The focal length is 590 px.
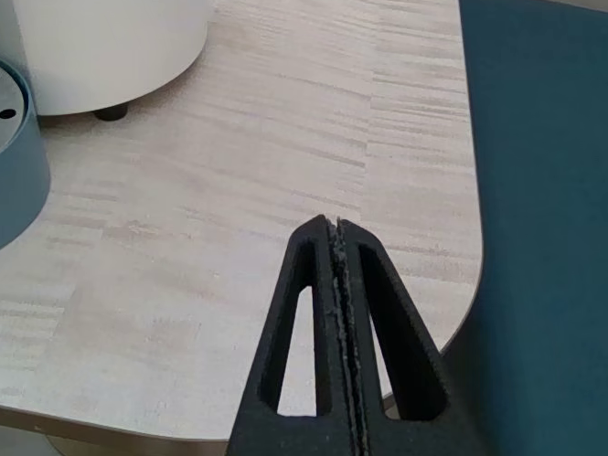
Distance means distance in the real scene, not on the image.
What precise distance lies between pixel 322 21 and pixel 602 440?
0.470 metres

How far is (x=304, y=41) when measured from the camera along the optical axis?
43.4 centimetres

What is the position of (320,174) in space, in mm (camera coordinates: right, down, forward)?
(9, -30, 338)

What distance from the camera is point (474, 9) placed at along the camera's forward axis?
3.697ft

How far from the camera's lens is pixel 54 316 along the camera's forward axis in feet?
0.828

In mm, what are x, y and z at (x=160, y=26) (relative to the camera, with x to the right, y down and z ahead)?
(-83, -115, 337)

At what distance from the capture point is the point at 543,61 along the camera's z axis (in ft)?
3.354

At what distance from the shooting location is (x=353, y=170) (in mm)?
344

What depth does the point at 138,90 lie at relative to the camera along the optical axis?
0.347 meters

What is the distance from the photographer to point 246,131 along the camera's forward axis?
0.357 metres

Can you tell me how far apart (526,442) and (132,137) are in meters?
0.464

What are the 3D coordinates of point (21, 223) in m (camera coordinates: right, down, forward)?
(-0.139, -0.002, 0.280)

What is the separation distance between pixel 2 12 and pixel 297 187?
173mm

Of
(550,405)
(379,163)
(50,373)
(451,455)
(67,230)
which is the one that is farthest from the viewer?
(550,405)

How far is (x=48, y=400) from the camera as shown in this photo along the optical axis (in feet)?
0.736

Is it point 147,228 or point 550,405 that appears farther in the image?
point 550,405

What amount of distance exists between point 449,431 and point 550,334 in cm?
62.8

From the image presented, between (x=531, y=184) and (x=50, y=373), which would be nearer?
(x=50, y=373)

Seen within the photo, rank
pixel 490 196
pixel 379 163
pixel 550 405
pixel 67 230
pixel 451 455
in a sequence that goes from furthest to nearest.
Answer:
pixel 490 196, pixel 550 405, pixel 379 163, pixel 67 230, pixel 451 455

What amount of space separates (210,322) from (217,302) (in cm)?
1.1

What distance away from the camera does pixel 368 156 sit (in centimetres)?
35.3

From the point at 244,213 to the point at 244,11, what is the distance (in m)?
0.216
